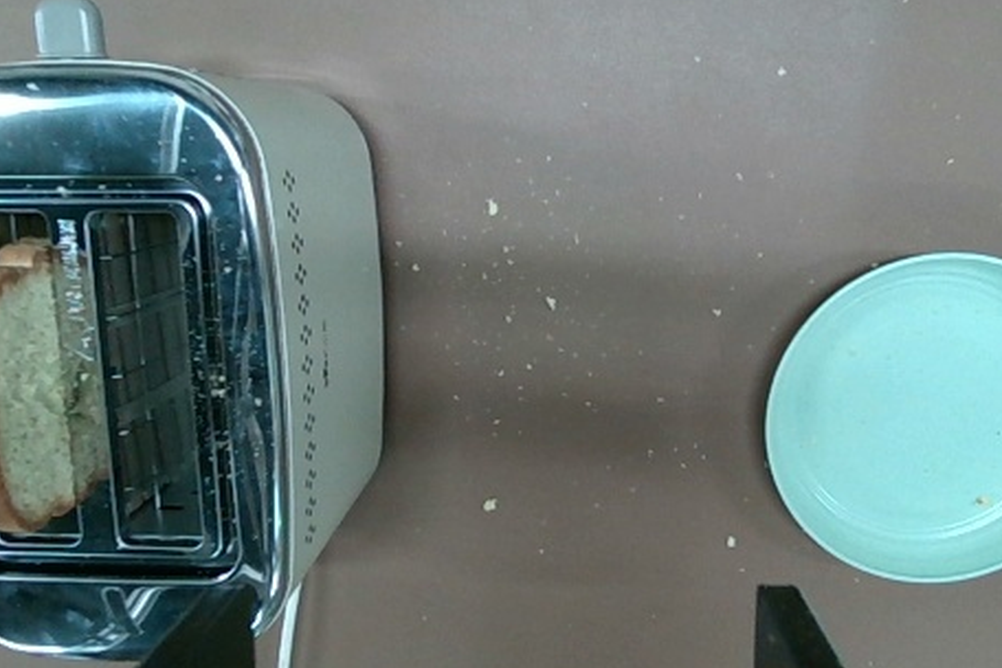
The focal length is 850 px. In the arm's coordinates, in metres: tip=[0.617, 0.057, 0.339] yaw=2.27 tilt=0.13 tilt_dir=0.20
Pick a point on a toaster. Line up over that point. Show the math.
Toaster: pixel (324, 339)
Where the gripper would land: (579, 271)
Gap right in the image: about -0.112 m
Gap up in the image: about -0.007 m
Image right, in the arm's axes = (cos(yaw), sin(yaw)) = (cos(2.27), sin(2.27)) = (-0.644, 0.765)
Image up, in the arm's axes = (-sin(yaw), cos(yaw)) = (-0.765, -0.644)
Move = gap right * image right + gap up * image up = -0.112 * (-0.644, 0.765) + (-0.007) * (-0.765, -0.644) = (0.077, -0.081) m
New position = tip + move = (0.617, 0.057) + (0.077, -0.081) = (0.694, -0.024) m
Distance to move = sqrt(0.077^2 + (-0.081)^2) = 0.112 m
Lined up already (within 0.02 m)? 0.112 >= 0.02, so no
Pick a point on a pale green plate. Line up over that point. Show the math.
Pale green plate: pixel (943, 414)
Where the gripper would land: (579, 271)
Gap right in the image: about 0.215 m
Gap up in the image: about -0.086 m
Image right, in the arm's axes = (cos(yaw), sin(yaw)) = (cos(2.27), sin(2.27)) = (-0.644, 0.765)
Image up, in the arm's axes = (-sin(yaw), cos(yaw)) = (-0.765, -0.644)
Move = gap right * image right + gap up * image up = 0.215 * (-0.644, 0.765) + (-0.086) * (-0.765, -0.644) = (-0.073, 0.220) m
New position = tip + move = (0.617, 0.057) + (-0.073, 0.220) = (0.544, 0.277) m
Distance to move = sqrt((-0.073)^2 + 0.220^2) = 0.232 m
Lined up already (within 0.02 m)? 0.232 >= 0.02, so no
